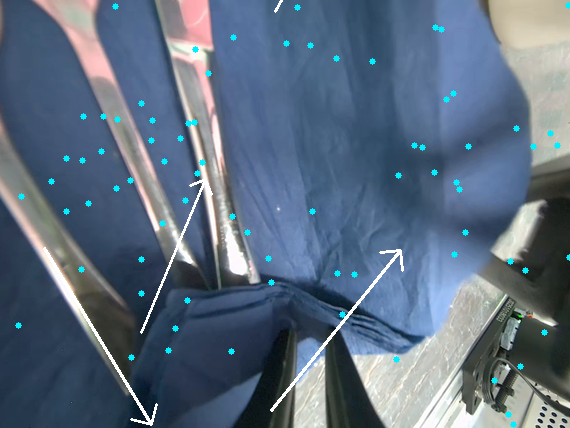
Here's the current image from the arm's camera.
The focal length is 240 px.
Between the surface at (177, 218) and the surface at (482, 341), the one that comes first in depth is the surface at (177, 218).
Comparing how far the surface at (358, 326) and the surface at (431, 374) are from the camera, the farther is the surface at (431, 374).
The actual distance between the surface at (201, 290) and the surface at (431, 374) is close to two hundred fourteen millimetres.
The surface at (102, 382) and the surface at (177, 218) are forty-two millimetres apart.
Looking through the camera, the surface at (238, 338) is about eighty-three millimetres away.
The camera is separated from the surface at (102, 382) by sixty-seven millimetres.
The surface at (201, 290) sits seventy-eight millimetres from the camera.
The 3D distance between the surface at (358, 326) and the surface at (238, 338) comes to fifty-three millimetres.
